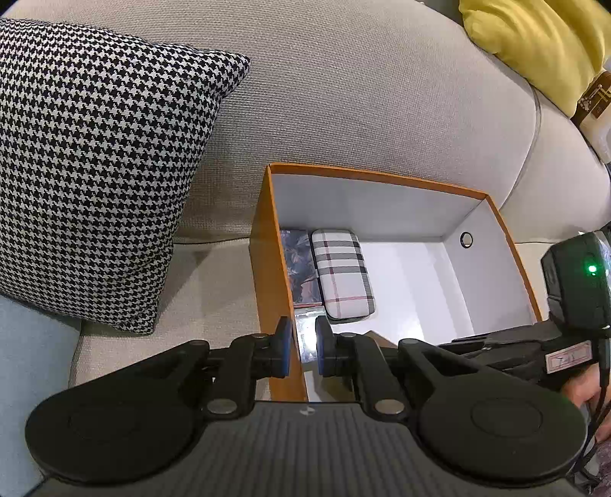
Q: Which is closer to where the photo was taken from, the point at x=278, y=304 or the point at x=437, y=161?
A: point at x=278, y=304
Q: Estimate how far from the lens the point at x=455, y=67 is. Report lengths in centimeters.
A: 23.5
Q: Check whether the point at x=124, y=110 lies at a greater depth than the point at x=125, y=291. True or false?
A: false
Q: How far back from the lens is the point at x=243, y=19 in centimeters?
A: 16.5
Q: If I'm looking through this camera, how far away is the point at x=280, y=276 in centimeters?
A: 18.8
